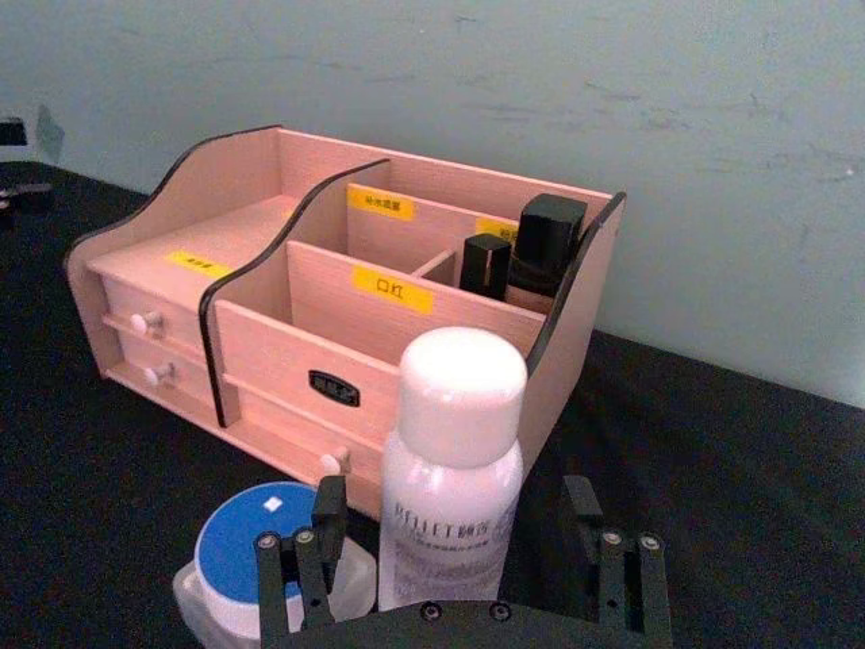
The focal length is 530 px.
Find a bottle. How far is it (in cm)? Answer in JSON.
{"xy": [452, 465], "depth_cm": 14.5}
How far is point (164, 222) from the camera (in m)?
0.36
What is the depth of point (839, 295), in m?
0.37
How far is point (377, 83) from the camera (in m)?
0.46
